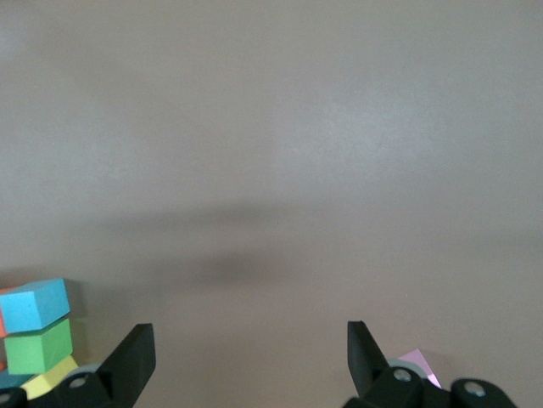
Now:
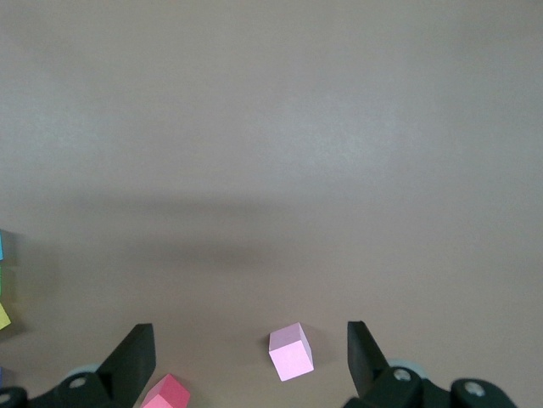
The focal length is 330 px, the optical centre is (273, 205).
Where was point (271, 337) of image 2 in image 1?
hidden
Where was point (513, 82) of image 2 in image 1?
out of view
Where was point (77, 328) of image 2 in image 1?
[159, 381]
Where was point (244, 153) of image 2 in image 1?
[329, 155]
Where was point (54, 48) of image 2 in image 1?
[99, 69]
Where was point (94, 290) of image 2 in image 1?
[173, 336]
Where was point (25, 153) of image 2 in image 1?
[81, 191]
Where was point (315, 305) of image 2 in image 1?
[435, 326]
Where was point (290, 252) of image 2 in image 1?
[398, 266]
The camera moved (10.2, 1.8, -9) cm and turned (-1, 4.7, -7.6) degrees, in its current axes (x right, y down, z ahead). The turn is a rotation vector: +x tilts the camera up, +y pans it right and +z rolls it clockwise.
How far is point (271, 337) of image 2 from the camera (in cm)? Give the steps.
In image 1: hidden, so can't triangulate
Depth ~ 59.7 cm
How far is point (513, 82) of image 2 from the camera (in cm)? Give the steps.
In image 1: out of view, so can't triangulate
Depth ~ 55.5 cm
